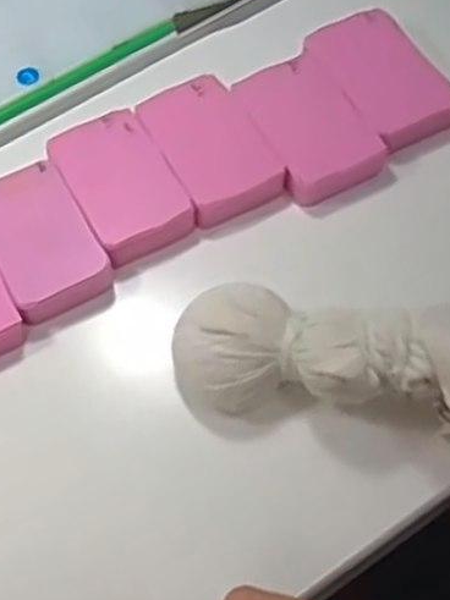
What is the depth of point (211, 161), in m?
0.428
